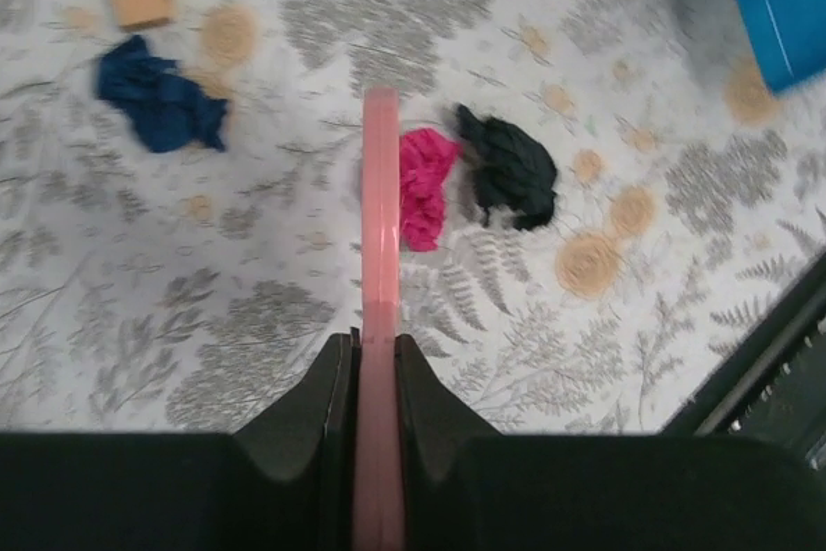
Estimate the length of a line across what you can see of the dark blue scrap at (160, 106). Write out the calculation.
Real size ≈ 3.7 cm
Endpoints: (138, 136), (183, 77)
Size in pixels = √((183 - 138)² + (136 - 77)²) = 74 px
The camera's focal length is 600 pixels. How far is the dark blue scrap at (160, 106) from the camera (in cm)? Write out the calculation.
Distance = focal length × real size / size in pixels = 600 × 3.7 / 74 = 30.0 cm
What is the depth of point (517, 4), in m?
0.331
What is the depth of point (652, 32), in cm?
34.5
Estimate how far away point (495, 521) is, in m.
0.032
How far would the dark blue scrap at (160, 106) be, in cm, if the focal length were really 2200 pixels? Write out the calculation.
Distance = focal length × real size / size in pixels = 2200 × 3.7 / 74 = 110.0 cm
